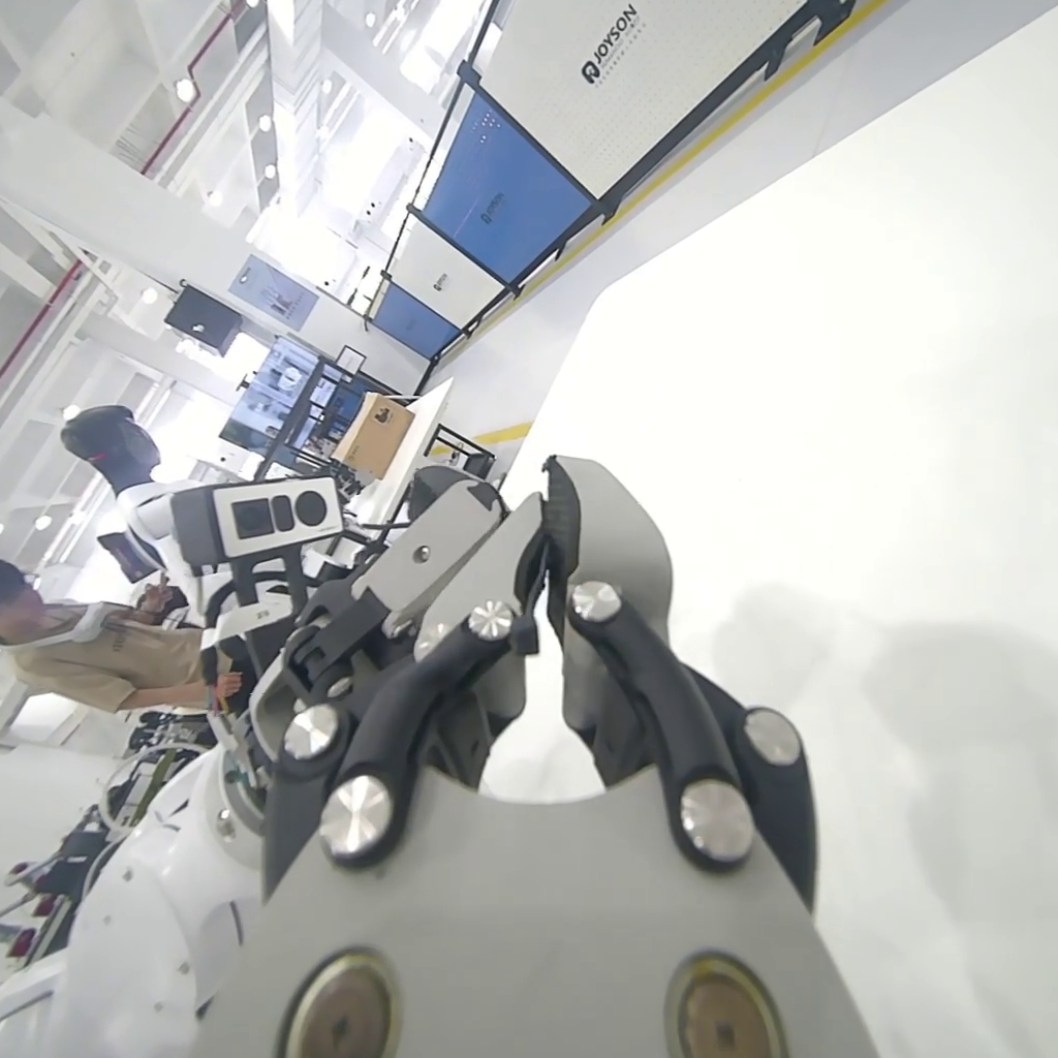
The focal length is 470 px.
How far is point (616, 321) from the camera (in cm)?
57.7
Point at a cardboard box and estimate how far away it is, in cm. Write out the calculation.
Location: (369, 445)
Edges: (355, 469), (394, 402)
Size in the image = sqrt((394 - 355)**2 + (469 - 402)**2) = 78 px
Physical size ~ 28.3 cm
Depth = focal length * physical size / size in the image = 470 * 28.3 / 78 = 170.5 cm
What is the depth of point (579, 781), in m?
0.297
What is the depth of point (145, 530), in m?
1.373
